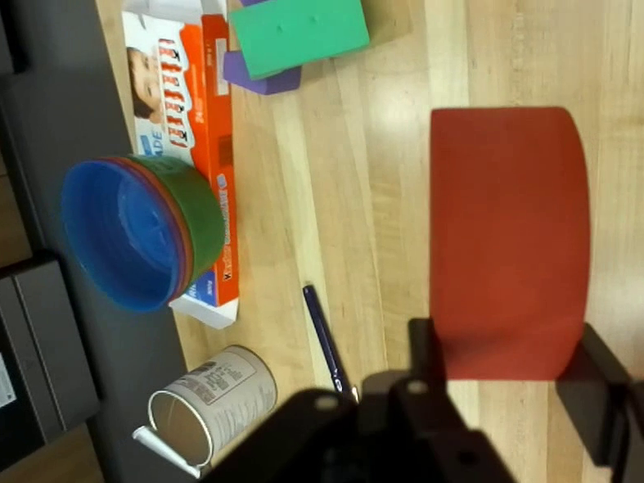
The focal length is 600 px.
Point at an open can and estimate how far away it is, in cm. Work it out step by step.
Location: (224, 402)
Edges: (165, 445), (260, 358)
Size in pixels = sqrt((260 - 165)^2 + (445 - 358)^2) = 129 px
Actual size ≈ 11.1 cm
Depth = focal length * actual size / size in pixels = 600 * 11.1 / 129 = 51.6 cm
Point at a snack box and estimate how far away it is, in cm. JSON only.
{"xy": [199, 140], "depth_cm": 45.7}
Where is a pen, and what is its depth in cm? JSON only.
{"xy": [324, 335], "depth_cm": 49.9}
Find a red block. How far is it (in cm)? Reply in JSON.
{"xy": [510, 237], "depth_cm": 14.5}
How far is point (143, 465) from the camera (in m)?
2.874
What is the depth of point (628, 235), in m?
0.350
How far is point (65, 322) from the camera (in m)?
2.584
